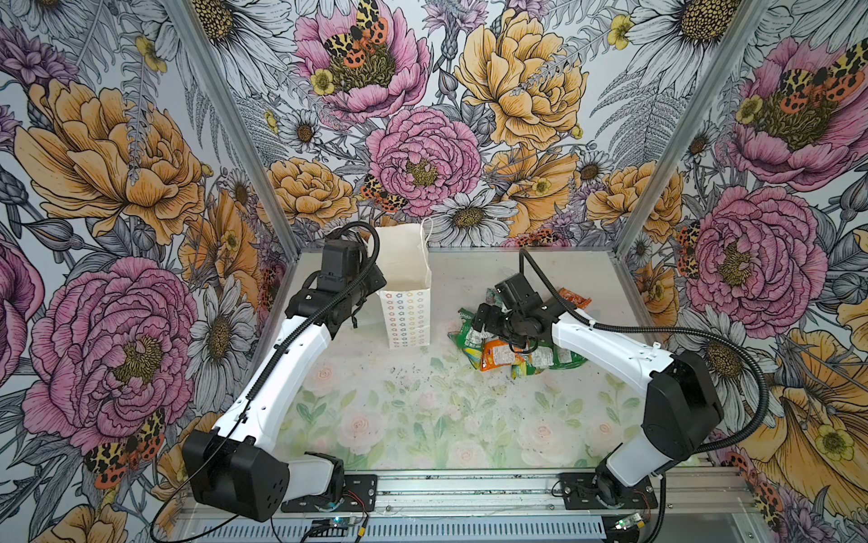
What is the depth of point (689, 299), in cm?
94.1
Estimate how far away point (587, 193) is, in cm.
109.9
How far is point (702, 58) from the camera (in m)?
0.813
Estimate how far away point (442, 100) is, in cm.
88.7
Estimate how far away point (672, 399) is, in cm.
44.0
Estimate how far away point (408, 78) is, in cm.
84.8
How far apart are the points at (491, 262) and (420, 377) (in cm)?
50.6
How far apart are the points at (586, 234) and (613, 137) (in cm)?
36.3
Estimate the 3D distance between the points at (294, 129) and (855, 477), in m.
1.366
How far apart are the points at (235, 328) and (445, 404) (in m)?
0.602
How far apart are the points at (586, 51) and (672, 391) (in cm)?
77.5
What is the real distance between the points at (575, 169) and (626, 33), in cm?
34.1
